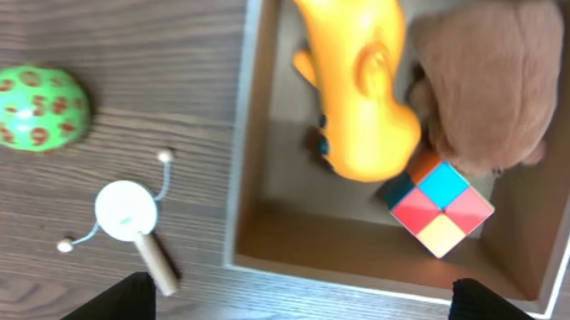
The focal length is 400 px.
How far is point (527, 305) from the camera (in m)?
0.229
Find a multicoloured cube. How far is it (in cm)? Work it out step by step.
Position in the image: (438, 205)
Endpoints: (408, 230), (461, 177)
Size in pixels = sqrt((461 - 408)^2 + (230 - 177)^2) = 75 px
Real size ≈ 5.0 cm
Depth = focal length * real size / size in pixels = 400 * 5.0 / 75 = 26.7 cm
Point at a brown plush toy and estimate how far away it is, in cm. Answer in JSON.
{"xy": [487, 46], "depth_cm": 21.7}
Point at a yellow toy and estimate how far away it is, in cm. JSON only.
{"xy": [348, 3], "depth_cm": 22.3}
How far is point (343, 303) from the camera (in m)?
0.341
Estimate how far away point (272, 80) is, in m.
0.303
